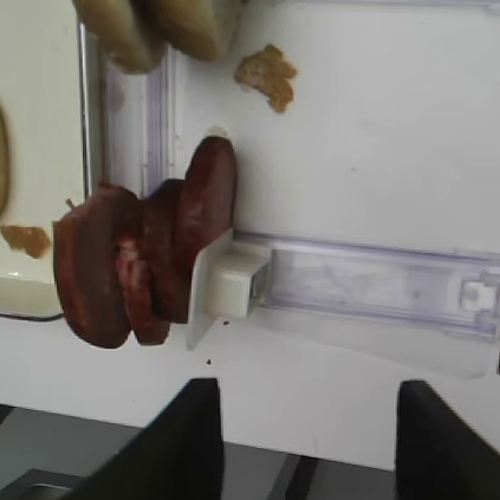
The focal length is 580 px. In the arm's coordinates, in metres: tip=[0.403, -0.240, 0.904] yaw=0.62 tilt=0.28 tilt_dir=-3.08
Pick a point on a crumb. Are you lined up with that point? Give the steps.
Crumb: at (265, 73)
Spot straight below the gripper: (384, 271)
Error right in the picture: about -0.052 m
Error up in the picture: about 0.082 m
Picture right, in the arm's axes = (cos(yaw), sin(yaw)) = (cos(0.62), sin(0.62)) = (0.814, 0.581)
Picture up, in the arm's axes = (-sin(yaw), cos(yaw)) = (-0.581, 0.814)
Move = error right * picture right + error up * picture up = -0.052 * (0.814, 0.581) + 0.082 * (-0.581, 0.814) = (-0.090, 0.037) m
New position = tip + move = (0.403, -0.240) + (-0.090, 0.037) = (0.313, -0.203) m
Distance to move = sqrt((-0.090)^2 + 0.037^2) = 0.097 m
Lined up (within 0.02 m)? 0.097 >= 0.02, so no
